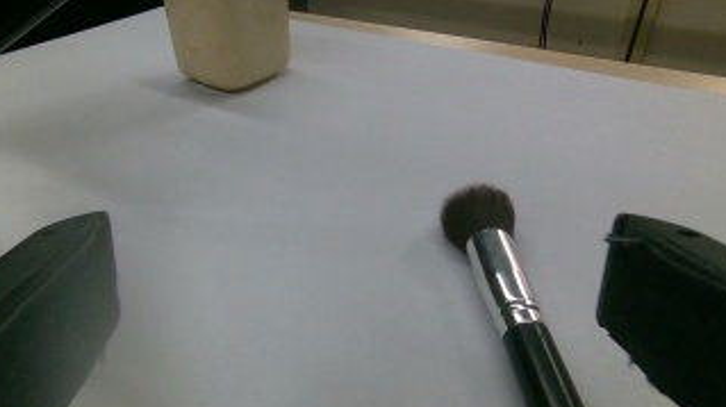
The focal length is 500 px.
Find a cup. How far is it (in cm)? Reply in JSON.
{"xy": [226, 10], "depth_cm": 37.1}
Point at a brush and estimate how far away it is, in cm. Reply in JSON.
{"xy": [510, 298], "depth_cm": 18.9}
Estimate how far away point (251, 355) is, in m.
0.193
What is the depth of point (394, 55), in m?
0.464
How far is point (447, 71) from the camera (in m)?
0.425
